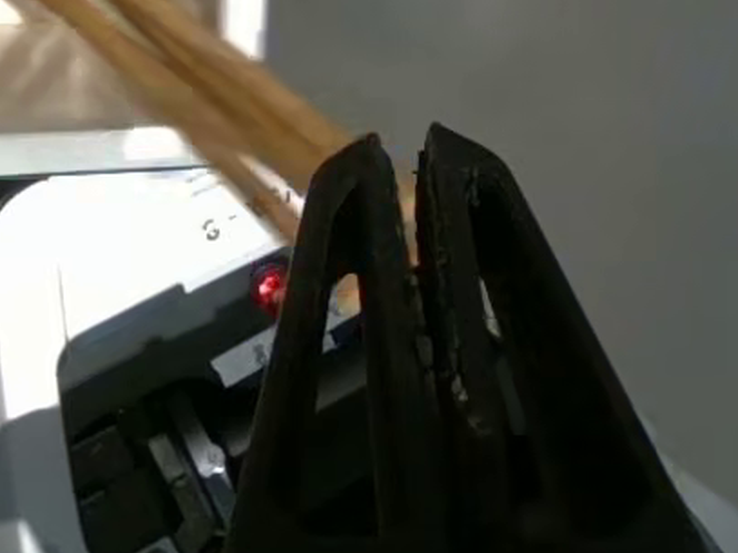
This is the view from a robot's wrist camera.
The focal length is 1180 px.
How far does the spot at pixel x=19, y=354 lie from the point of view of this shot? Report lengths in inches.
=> about 25 in
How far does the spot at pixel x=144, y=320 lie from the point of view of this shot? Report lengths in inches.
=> about 26 in
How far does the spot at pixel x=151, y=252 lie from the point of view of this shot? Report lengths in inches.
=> about 25 in
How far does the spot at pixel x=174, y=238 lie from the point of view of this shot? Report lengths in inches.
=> about 25 in
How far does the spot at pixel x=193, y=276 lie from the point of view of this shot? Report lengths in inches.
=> about 26 in
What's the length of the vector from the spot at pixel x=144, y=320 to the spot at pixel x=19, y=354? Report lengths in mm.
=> about 71 mm
